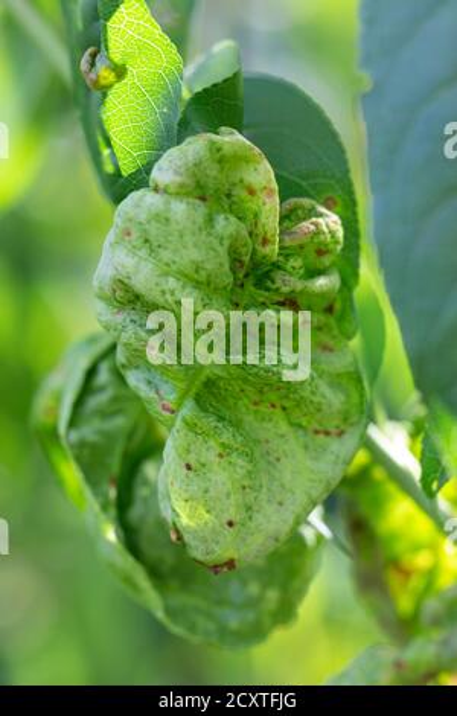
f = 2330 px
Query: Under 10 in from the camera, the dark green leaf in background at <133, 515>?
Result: No
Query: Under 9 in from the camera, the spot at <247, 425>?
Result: No
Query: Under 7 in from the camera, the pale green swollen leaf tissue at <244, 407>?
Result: No
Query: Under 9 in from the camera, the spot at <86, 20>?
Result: No
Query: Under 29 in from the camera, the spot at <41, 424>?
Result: Yes
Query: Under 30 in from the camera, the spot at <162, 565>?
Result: Yes
